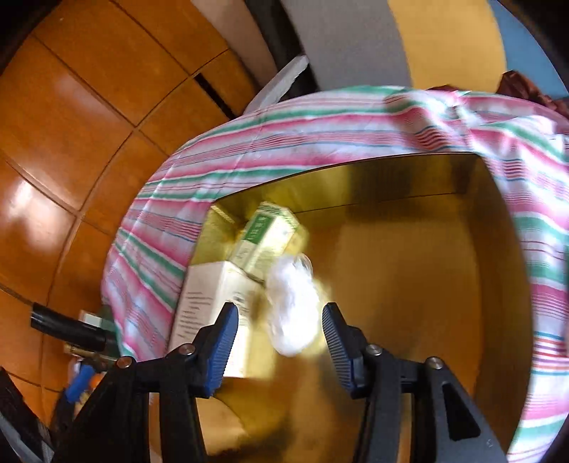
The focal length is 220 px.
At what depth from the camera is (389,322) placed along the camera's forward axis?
0.473ft

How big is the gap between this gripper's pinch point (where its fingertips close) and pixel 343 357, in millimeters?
57

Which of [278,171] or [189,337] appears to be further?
[278,171]

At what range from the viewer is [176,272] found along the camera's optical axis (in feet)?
1.010

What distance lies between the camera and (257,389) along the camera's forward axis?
168mm

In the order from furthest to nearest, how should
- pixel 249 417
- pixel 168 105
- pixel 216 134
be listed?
pixel 168 105 → pixel 216 134 → pixel 249 417

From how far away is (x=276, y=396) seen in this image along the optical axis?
15.8 centimetres

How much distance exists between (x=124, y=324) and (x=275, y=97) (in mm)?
679

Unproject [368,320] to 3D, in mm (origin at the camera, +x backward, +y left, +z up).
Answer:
(-154, -69, -55)

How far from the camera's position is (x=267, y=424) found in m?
0.147

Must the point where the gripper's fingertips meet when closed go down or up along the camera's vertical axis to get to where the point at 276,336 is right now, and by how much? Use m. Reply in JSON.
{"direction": "down", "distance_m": 0.026}

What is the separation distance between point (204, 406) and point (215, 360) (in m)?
0.138

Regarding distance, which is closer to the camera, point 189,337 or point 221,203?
point 189,337

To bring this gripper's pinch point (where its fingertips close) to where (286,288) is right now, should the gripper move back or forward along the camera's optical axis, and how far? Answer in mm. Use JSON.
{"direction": "forward", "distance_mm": 30}

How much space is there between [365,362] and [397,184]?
0.502 ft

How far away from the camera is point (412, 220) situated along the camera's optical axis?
0.167 m

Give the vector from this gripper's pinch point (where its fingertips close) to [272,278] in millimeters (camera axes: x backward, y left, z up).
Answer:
(-39, 7, 14)

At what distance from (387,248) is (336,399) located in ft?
0.428

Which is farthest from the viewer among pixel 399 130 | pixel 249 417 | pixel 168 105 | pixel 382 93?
pixel 168 105

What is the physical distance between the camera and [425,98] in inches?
7.71

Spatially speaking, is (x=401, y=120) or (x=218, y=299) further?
(x=401, y=120)

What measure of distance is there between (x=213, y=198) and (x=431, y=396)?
0.360 m

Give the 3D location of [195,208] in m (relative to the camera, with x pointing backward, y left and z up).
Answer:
(-0.360, 0.149, 0.070)

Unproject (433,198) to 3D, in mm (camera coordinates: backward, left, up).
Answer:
(-161, -141, 46)

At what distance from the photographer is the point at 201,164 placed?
0.443 m

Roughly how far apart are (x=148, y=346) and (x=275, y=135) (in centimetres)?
39.9

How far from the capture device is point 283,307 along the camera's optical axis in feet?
0.502
